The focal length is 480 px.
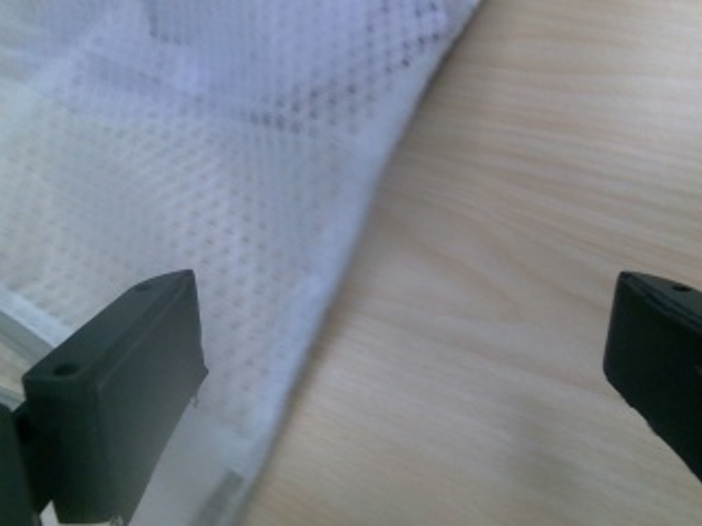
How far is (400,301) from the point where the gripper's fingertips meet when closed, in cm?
5.2

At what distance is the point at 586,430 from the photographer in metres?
0.14

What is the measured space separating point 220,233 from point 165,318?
3.56 inches

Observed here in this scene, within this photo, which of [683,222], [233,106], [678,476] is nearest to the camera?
[678,476]

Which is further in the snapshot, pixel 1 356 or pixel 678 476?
pixel 1 356

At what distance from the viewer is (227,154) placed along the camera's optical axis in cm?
18.4

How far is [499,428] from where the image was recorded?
141mm

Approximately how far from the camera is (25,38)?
0.24 m

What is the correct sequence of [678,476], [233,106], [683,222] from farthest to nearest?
[233,106] → [683,222] → [678,476]

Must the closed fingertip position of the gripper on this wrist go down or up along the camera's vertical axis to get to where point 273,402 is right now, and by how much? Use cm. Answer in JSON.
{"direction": "down", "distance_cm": 3.5}

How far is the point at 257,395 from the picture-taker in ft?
0.48

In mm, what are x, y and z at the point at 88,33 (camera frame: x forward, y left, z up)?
(229, 126, 110)

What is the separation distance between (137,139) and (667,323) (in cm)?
19.2

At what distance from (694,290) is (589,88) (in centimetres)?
13.1

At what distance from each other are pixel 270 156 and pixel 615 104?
133mm

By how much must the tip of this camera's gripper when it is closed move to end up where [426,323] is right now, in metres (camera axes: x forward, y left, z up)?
(0.046, -0.015, -0.012)

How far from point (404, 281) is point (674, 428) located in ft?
0.32

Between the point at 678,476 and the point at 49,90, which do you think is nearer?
the point at 678,476

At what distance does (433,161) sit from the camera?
0.621ft

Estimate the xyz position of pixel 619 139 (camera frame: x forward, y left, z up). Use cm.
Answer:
(17.4, -10.0, 4.6)

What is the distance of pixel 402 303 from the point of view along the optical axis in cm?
16.3

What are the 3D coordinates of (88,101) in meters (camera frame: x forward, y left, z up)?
(0.212, 0.117, 0.072)

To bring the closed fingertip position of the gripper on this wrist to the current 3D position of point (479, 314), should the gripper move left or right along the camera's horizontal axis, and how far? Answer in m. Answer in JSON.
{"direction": "right", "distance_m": 0.032}

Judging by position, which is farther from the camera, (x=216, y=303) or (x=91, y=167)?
(x=91, y=167)

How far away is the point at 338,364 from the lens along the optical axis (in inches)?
6.15

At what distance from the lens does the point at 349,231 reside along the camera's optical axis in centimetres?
16.6

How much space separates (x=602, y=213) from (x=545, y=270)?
0.099 feet
